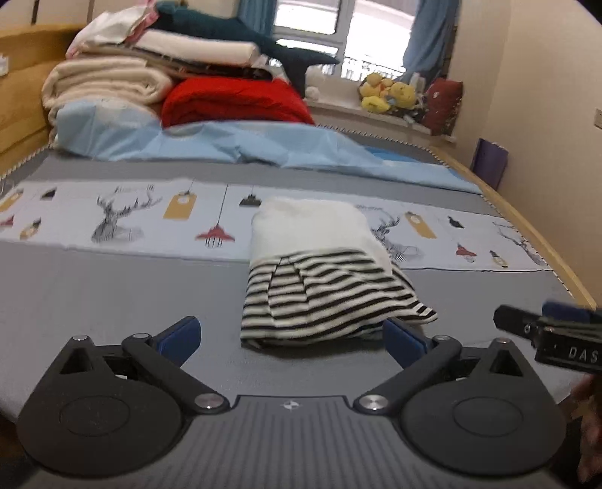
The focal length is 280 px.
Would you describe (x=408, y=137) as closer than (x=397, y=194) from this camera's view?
No

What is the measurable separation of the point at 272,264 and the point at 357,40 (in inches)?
89.73

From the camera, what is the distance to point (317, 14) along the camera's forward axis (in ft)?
5.314

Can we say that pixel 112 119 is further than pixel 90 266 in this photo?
Yes

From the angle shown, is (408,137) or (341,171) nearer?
(341,171)

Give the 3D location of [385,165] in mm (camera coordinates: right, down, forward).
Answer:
(356, -343, 1011)

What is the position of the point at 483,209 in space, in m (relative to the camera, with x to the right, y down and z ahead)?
(0.760, -0.178, 0.922)

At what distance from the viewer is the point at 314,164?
34.84 inches

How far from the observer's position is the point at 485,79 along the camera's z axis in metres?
1.136

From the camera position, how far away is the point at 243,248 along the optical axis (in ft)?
1.697

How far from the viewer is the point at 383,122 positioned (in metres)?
1.399

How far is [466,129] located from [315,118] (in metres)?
0.922

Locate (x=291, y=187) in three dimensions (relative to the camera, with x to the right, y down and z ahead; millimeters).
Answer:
(-8, -184, 761)

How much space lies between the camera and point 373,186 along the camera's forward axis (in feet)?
2.843

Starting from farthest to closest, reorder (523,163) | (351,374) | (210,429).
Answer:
(523,163) → (351,374) → (210,429)

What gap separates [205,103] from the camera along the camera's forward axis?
0.819 metres

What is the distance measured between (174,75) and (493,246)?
4.118 feet

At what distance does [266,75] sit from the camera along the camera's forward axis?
90.2cm

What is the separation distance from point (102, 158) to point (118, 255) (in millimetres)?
591

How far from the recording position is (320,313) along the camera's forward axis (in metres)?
0.342

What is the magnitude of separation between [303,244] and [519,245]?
0.842 m

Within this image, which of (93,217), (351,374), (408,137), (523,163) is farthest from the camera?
(408,137)

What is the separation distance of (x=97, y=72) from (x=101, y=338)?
1025 mm
